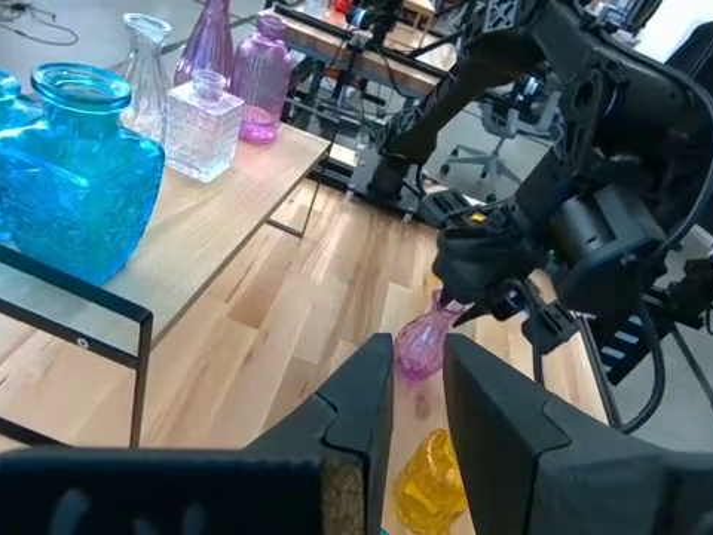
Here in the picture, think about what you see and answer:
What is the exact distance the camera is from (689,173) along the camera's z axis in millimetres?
323

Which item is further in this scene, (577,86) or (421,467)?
(421,467)

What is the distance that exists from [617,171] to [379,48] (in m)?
1.632

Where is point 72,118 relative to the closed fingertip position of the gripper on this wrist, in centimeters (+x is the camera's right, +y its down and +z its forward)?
(-16.2, -9.7, 14.5)

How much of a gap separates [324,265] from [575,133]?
0.400 metres

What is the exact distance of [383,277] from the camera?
68.6cm

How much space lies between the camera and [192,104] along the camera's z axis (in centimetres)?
42.1

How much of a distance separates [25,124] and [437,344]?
0.387 metres

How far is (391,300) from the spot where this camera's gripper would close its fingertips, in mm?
543

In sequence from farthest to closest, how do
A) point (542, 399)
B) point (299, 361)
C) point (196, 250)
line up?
point (299, 361), point (196, 250), point (542, 399)

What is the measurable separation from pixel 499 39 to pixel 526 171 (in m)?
3.533

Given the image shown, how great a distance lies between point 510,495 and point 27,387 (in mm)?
451

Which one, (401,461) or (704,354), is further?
(704,354)

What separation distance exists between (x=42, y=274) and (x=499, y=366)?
27.4cm

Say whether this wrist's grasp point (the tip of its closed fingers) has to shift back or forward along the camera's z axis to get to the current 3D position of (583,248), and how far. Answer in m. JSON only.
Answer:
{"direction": "forward", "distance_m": 0.202}

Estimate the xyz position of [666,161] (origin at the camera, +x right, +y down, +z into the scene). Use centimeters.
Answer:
(21.6, -7.4, 32.3)

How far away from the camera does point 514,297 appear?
416mm

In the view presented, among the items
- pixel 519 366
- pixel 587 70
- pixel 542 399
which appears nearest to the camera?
pixel 542 399

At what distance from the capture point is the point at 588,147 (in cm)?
31.1

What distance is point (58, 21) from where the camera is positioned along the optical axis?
126.33 inches

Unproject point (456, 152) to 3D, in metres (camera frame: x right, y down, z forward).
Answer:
(0.748, -0.855, 3.552)

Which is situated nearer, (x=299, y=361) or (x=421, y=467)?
(x=421, y=467)

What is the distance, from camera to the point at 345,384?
77mm

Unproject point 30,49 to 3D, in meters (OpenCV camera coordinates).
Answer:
(-1.826, -1.221, 2.777)

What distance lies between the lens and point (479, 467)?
0.079 m

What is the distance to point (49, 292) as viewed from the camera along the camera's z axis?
0.284 m

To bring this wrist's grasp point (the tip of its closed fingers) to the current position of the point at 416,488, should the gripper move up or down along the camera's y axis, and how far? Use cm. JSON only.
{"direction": "down", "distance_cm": 16.5}
